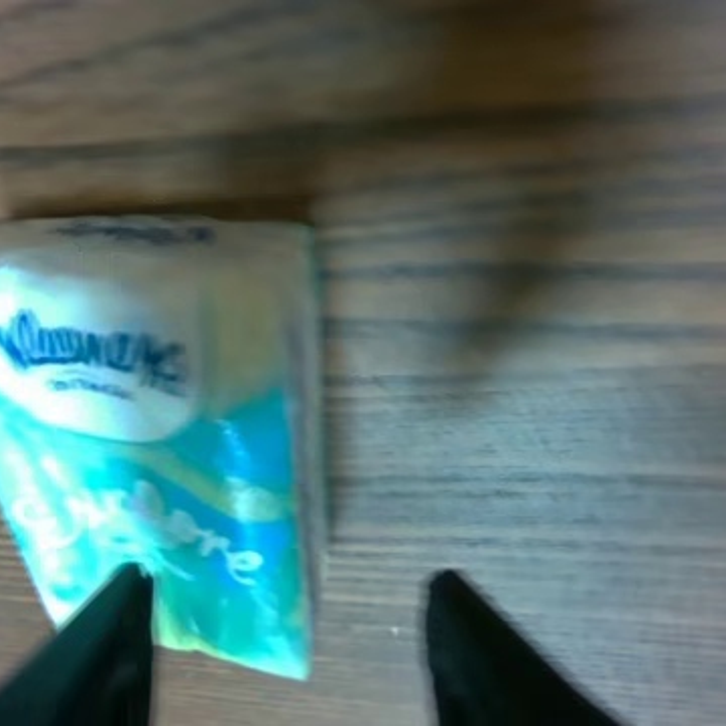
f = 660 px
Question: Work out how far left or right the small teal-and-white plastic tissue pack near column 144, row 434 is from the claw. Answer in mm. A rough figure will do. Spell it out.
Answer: left: twenty-three millimetres

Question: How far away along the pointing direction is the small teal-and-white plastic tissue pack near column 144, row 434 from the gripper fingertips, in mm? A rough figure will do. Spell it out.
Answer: eight millimetres

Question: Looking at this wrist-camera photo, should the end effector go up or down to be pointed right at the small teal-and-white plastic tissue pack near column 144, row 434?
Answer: up

